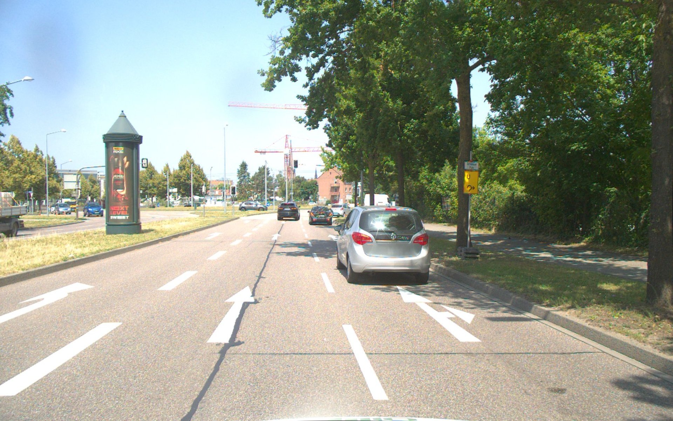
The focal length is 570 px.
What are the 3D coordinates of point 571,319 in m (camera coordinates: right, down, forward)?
(3.10, 1.44, 7.64)

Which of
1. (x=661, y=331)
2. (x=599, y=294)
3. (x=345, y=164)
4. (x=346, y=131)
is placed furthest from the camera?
(x=345, y=164)

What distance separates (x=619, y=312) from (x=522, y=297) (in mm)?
1932

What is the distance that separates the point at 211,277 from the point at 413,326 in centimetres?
596

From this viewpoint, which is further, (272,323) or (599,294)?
(599,294)

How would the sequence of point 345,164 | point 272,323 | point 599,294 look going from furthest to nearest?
point 345,164 > point 599,294 > point 272,323

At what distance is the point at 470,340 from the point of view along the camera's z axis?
262 inches

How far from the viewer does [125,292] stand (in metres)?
10.2

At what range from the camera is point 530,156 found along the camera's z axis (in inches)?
915

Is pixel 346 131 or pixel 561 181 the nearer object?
pixel 561 181

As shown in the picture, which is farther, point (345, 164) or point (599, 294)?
point (345, 164)

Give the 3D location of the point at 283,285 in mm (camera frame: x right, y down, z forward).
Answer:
(-1149, 1473, 11137)

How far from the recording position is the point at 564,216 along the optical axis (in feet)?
68.6

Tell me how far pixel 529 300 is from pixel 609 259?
24.3ft

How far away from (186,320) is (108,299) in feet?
8.17

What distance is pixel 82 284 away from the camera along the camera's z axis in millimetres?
10931

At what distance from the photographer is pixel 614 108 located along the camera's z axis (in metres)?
12.6

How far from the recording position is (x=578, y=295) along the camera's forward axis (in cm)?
909

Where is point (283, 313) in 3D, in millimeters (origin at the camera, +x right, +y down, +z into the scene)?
(-860, 1482, 8245)

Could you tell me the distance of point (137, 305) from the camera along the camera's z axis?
28.9 feet

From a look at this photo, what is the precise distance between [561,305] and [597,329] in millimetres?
1359

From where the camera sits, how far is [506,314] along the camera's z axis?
8571mm

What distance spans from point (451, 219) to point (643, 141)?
17.8m
